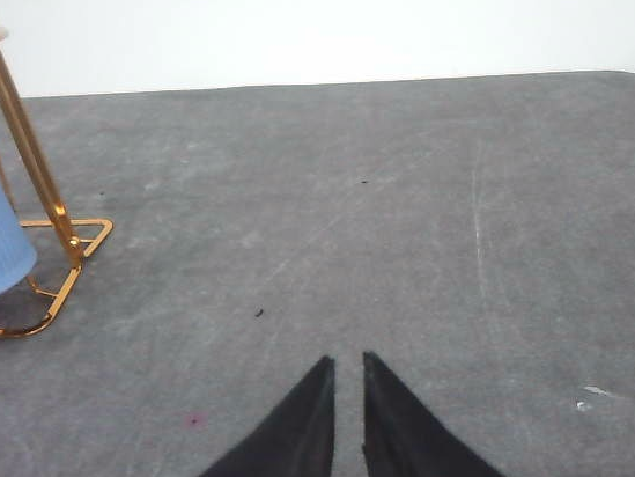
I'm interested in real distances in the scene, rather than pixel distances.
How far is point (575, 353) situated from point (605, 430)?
4.6cm

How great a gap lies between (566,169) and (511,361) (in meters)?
0.238

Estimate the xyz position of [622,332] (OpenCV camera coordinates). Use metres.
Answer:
(0.164, 0.051, 0.274)

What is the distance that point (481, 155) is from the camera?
1.534ft

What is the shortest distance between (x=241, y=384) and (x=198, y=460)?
4.3 cm

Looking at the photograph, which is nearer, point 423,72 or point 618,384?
point 618,384

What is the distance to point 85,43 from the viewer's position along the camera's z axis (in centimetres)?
66.1

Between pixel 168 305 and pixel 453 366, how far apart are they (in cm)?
17.2

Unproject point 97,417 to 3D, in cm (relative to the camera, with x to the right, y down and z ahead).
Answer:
(-10.4, 8.5, 25.5)

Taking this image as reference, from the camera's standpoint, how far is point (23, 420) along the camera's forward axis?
257mm

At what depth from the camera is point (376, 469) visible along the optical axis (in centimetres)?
9.8

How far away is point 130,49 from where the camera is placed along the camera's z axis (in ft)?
2.174

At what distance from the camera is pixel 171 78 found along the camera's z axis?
0.680 m

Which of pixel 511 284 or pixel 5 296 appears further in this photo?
pixel 5 296

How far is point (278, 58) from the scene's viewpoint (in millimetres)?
659

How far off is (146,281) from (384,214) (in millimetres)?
174

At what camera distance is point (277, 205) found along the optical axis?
0.417 metres

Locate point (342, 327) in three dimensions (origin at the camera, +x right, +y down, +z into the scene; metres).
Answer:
(0.014, 0.050, 0.294)

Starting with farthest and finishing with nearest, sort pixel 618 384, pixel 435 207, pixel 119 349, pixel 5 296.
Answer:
pixel 435 207
pixel 5 296
pixel 119 349
pixel 618 384

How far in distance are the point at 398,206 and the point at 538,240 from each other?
10.6cm

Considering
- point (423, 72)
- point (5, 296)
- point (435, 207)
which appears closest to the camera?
point (5, 296)

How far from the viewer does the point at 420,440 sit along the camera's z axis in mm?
83

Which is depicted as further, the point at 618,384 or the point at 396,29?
the point at 396,29
